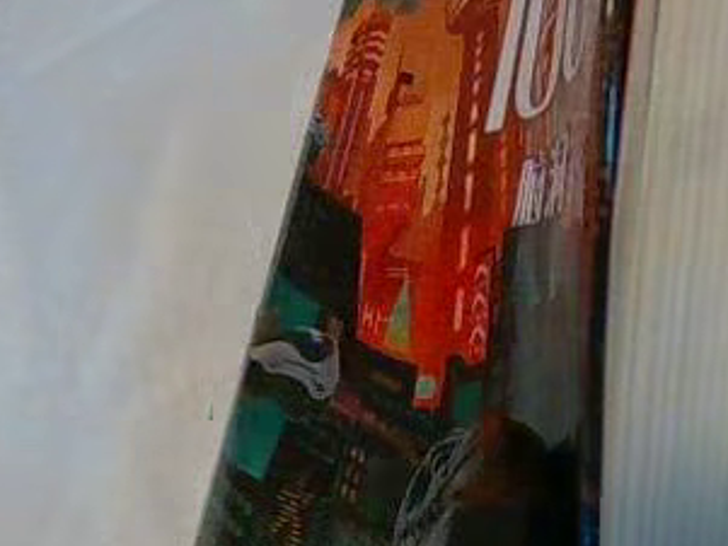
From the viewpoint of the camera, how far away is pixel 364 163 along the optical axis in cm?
16.7

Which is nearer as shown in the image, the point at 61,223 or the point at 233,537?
the point at 233,537

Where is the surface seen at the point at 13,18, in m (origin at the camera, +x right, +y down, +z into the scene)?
(-0.106, -0.078, 0.332)

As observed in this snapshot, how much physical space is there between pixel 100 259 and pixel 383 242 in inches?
5.16

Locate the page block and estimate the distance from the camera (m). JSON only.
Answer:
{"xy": [690, 407], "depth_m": 0.060}

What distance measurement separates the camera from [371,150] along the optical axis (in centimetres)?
16.5

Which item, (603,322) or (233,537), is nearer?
(603,322)

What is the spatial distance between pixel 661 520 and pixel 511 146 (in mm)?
69

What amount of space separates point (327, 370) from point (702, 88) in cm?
10.0

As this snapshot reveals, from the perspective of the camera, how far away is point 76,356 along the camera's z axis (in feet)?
0.818

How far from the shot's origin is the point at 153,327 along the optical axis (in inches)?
9.63

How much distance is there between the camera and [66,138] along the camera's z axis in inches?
11.50

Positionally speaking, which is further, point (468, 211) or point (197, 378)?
point (197, 378)

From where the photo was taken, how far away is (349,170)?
0.171 meters

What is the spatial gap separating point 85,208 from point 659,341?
23.3 centimetres

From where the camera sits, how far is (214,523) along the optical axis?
0.613ft

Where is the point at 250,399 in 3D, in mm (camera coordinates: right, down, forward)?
(-20, 24, 183)

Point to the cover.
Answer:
(402, 530)

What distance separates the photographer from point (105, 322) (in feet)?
0.825
